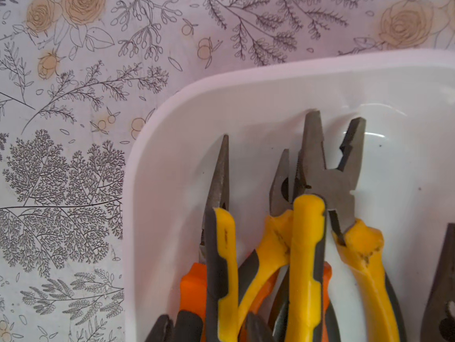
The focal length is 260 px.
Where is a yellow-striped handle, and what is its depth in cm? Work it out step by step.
Pixel: (303, 340)
Opposite edges: (289, 292), (322, 294)
Apparent size = √((322 − 289)² + (294 − 292)²) = 33 px
Actual size ≈ 1.4 cm
Distance = focal length × actual size / apparent size = 260 × 1.4 / 33 = 11.0 cm
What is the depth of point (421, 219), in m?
0.13
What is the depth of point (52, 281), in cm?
20.2
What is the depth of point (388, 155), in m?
0.14
